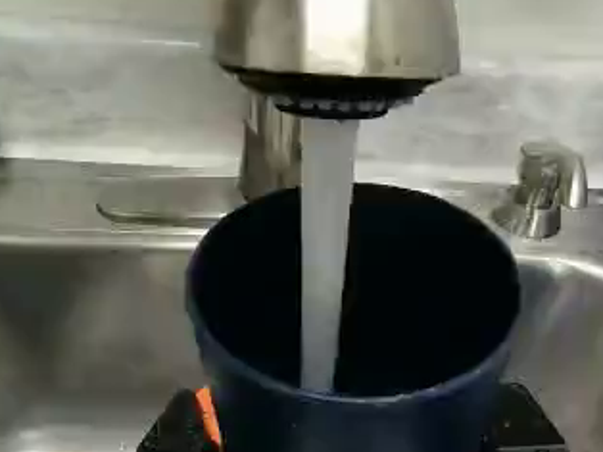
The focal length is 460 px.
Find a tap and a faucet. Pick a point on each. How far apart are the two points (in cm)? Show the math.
Tap: at (542, 179), depth ~ 32.1 cm
Faucet: at (337, 25), depth ~ 7.6 cm
Gap in the image plane ~ 14.3 cm
Depth gap = 32.1 - 7.6 = 24.5 cm
Total distance = sqrt(gap in the image plane**2 + depth gap**2) = sqrt(14.3**2 + 24.5**2) = 28.4 cm
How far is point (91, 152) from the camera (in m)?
0.385
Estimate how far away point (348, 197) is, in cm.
10.6
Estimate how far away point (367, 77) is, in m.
0.077
